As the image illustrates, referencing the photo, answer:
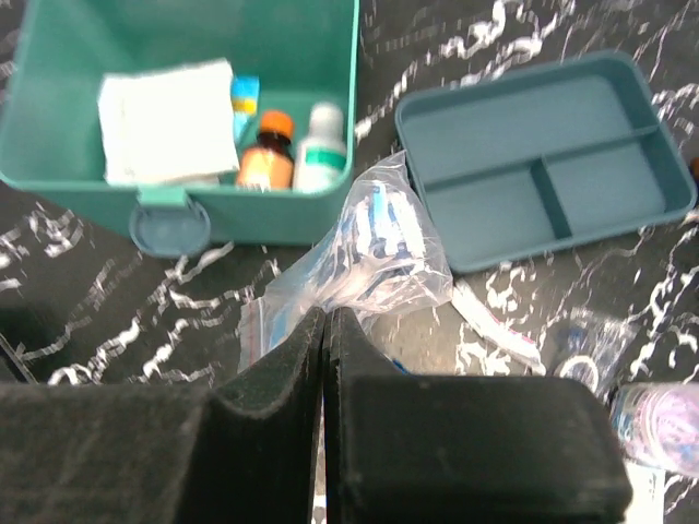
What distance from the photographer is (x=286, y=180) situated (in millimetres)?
340

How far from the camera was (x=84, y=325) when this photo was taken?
0.354 metres

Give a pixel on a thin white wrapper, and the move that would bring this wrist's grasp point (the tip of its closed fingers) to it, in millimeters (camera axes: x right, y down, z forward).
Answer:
(492,322), offset (121, 28, 194)

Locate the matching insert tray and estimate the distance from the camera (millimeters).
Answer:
(546, 164), 366 millimeters

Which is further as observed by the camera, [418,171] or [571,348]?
[418,171]

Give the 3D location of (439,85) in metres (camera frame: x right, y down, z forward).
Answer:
(0.083, -0.167, 0.395)

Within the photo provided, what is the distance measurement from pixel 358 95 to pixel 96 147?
8.94 inches

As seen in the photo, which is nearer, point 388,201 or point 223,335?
point 388,201

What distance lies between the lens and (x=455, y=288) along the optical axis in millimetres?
349

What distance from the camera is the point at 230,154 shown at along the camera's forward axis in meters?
0.327

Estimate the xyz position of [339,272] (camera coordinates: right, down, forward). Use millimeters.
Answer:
(-3, 2, 135)

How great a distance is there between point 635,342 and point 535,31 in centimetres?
29.7

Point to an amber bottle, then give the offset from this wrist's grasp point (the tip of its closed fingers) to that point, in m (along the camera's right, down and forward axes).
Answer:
(265,155), offset (-0.057, -0.102, 0.184)

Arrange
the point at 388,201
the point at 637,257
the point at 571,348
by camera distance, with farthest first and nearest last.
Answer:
the point at 637,257 > the point at 571,348 > the point at 388,201

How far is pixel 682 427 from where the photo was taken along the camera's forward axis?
280 mm

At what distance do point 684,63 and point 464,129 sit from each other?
0.717ft

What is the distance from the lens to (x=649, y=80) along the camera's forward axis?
1.282 feet

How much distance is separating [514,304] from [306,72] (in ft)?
0.857

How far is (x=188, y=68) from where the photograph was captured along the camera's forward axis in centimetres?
33.7

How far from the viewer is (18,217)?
378 mm

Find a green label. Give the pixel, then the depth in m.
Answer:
[320, 153], 0.331 m
